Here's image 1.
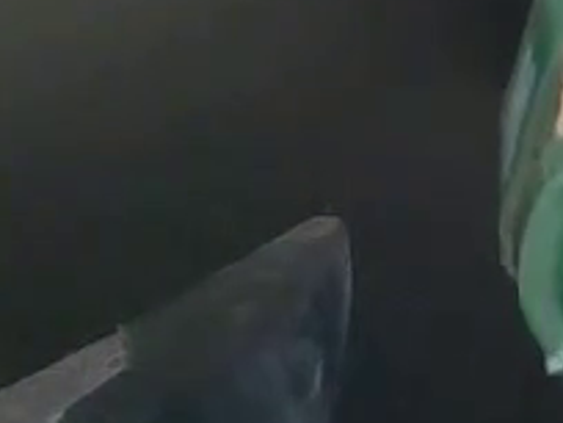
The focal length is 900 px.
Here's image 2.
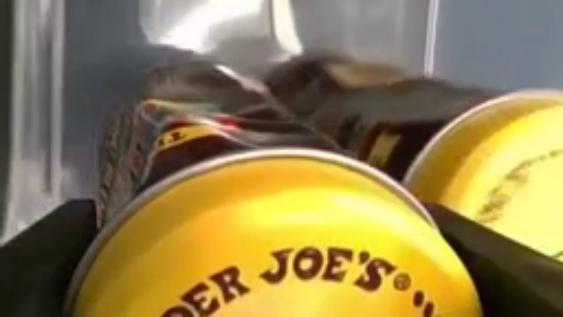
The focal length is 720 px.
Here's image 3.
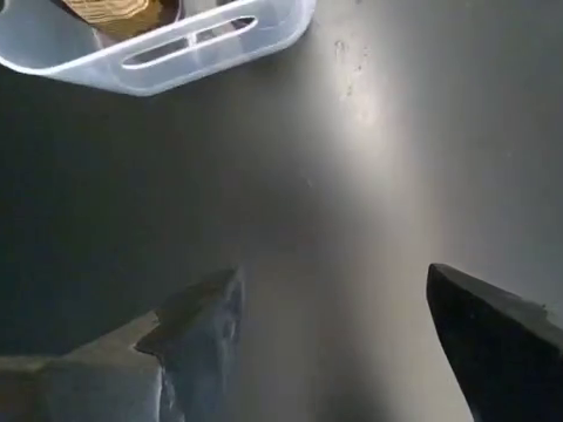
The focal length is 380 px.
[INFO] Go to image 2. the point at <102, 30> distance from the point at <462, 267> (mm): 153
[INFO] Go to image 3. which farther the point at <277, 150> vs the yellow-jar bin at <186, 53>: point at <277, 150>
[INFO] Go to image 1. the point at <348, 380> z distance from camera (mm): 274
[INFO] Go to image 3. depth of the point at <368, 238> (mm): 225
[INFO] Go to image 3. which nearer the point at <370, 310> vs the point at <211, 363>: point at <211, 363>
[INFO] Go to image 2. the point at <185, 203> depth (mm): 78
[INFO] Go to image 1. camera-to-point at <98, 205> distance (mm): 266
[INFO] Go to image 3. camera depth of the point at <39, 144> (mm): 235
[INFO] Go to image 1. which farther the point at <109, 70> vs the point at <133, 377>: point at <109, 70>
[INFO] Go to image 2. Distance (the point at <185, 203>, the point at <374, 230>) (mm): 20
